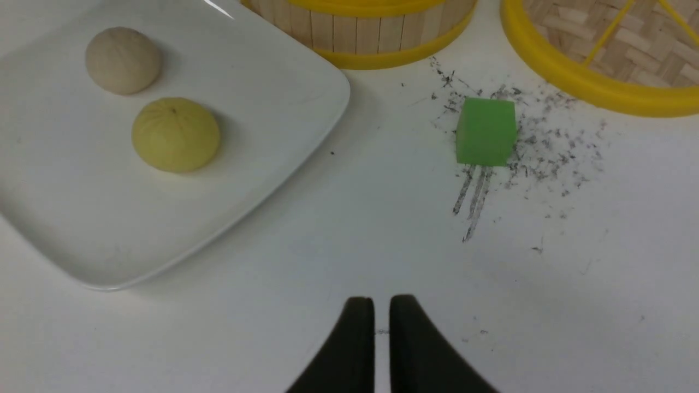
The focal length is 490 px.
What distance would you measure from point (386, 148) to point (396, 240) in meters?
0.078

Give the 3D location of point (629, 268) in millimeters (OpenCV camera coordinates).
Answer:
(176, 41, 326)

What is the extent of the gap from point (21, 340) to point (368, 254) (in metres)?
0.212

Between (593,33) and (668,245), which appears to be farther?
(593,33)

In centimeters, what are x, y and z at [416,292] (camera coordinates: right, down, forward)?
(3.6, 5.5, 31.3)

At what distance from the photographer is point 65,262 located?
31.1 centimetres

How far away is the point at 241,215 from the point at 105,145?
4.85 inches

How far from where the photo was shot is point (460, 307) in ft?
1.014

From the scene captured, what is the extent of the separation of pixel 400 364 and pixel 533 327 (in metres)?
0.235

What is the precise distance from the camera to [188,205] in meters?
0.336

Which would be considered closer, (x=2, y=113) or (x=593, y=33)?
(x=2, y=113)

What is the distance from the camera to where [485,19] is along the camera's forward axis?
0.451 meters

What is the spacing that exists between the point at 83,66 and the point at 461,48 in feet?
1.025

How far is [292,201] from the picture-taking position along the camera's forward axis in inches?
13.59

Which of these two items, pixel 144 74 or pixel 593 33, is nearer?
pixel 144 74

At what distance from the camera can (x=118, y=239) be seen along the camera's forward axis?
32.2 centimetres

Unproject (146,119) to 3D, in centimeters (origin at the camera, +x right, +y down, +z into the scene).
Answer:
(-14.0, -5.6, 32.4)

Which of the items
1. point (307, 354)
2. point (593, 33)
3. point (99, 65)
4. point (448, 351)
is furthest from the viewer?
point (593, 33)

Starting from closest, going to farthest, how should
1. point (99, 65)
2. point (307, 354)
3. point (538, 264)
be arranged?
point (307, 354) < point (538, 264) < point (99, 65)

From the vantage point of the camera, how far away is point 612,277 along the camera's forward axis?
1.059ft

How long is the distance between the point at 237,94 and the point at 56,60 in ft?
0.507

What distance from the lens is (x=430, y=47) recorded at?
1.363 ft

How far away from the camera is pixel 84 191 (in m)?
0.340
